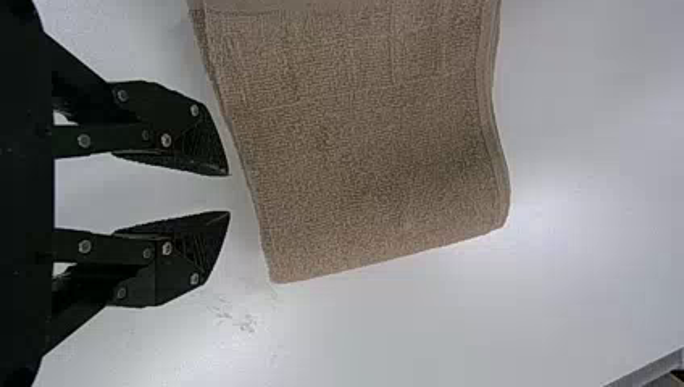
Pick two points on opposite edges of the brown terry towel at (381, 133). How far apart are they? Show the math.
Actual size ≈ 17.3 cm
Edges: (234, 141), (495, 127)
Apparent size = √((495 - 234)² + (141 - 127)²) = 261 px
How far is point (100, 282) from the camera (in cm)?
12.1
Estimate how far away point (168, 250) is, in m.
0.142
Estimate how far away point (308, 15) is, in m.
0.190
